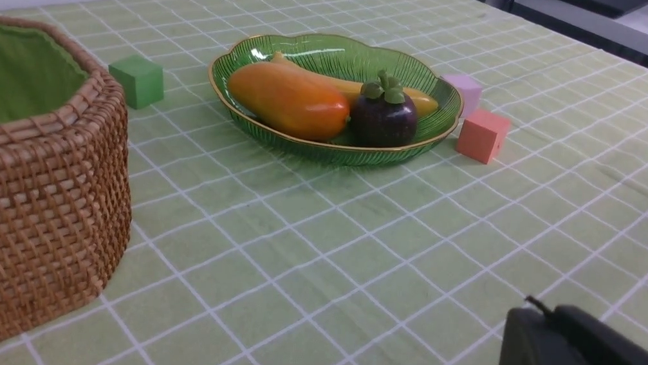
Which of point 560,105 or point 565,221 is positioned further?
point 560,105

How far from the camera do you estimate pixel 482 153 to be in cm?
60.4

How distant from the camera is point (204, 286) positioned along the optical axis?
1.299 feet

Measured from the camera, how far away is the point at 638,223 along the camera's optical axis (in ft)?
1.810

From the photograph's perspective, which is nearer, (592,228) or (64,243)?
(64,243)

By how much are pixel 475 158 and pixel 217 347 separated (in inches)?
14.21

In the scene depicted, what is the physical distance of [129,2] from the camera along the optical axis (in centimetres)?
84.2

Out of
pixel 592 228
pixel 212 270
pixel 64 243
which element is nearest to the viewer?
pixel 64 243

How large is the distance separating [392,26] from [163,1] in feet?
1.170

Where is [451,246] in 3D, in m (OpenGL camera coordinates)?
(0.105, -0.053, -0.478)

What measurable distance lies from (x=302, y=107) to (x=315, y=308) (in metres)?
0.209

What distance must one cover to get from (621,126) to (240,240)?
0.545m

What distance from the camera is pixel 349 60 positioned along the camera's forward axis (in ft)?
2.337

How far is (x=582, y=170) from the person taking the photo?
0.627m

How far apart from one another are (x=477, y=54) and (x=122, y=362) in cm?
72.4

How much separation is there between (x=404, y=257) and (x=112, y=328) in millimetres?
221

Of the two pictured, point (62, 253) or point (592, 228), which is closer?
point (62, 253)

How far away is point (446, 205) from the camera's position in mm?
529

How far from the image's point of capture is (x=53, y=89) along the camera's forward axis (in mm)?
391

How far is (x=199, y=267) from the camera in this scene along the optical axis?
16.19 inches

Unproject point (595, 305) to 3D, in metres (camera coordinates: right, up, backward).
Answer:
(0.207, -0.094, -0.444)

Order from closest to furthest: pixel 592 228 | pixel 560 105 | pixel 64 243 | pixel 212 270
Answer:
1. pixel 64 243
2. pixel 212 270
3. pixel 592 228
4. pixel 560 105

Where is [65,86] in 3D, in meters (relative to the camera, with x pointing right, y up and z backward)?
(-0.166, 0.062, -0.376)
